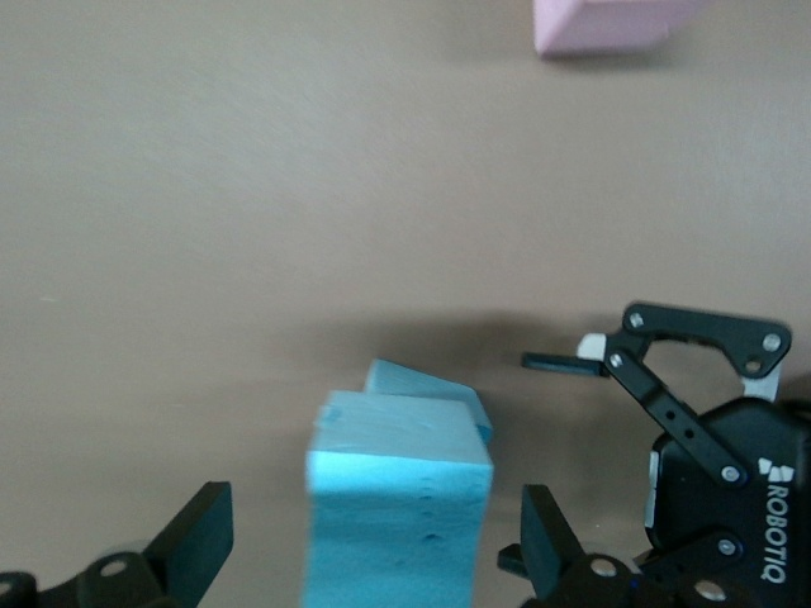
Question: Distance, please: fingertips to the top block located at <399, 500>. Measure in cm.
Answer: around 1.9 centimeters

